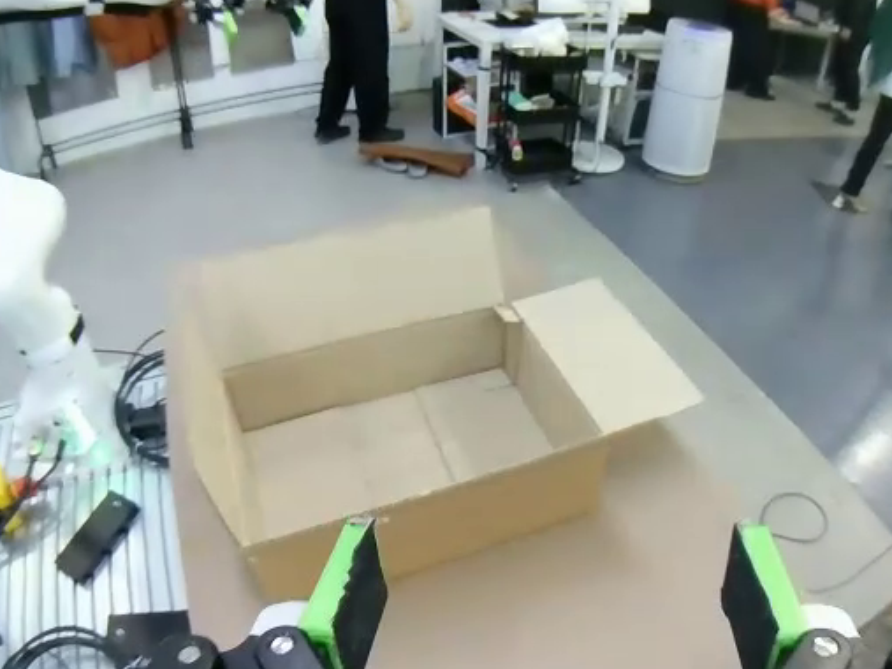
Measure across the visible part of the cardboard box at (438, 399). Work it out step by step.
True size ~ 36.8 cm
Edge pixels: (397, 222), (473, 550)
Apparent size = sqrt((473 - 397)**2 + (550 - 222)**2) = 337 px
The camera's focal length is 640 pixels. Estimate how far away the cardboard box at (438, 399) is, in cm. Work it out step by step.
Distance from the camera = focal length * true size / apparent size = 640 * 36.8 / 337 = 69.9 cm
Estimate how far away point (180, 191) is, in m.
3.069
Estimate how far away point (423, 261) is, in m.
0.726
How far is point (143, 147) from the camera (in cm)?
358.2
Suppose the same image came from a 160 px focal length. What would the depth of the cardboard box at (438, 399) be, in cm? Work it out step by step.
Distance from the camera = focal length * true size / apparent size = 160 * 36.8 / 337 = 17.5 cm
